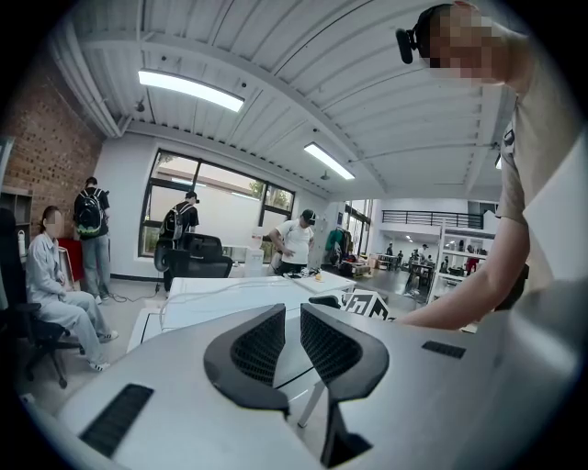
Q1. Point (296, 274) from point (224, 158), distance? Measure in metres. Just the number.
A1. 2.83

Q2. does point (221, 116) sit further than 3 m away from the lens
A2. no

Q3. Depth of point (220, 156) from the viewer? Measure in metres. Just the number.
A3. 2.54

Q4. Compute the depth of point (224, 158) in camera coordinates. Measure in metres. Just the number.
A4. 2.60

